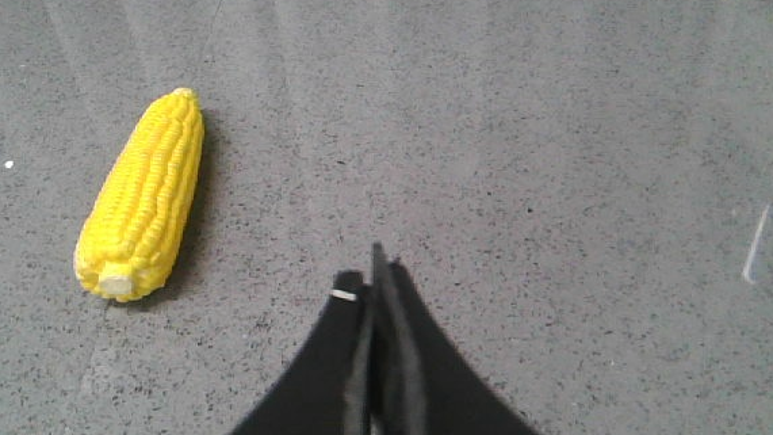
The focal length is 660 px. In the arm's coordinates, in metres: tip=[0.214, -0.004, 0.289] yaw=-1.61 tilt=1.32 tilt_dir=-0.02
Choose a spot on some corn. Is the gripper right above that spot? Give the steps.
Corn: at (127, 244)
Going straight down, the gripper lands: below the picture
Error right in the picture ≈ -0.135 m
Error up in the picture ≈ 0.165 m
Picture right, in the arm's axes = (cos(yaw), sin(yaw)) = (cos(-1.61), sin(-1.61)) = (-0.039, -0.999)
Picture up, in the arm's axes = (-sin(yaw), cos(yaw)) = (0.999, -0.039)
Move = error right * picture right + error up * picture up = -0.135 * (-0.039, -0.999) + 0.165 * (0.999, -0.039) = (0.170, 0.128) m
New position = tip + move = (0.214, -0.004) + (0.170, 0.128) = (0.384, 0.124) m
Length of the move = sqrt(0.170^2 + 0.128^2) = 0.213 m
Lined up (within 0.02 m)? 0.213 >= 0.02, so no
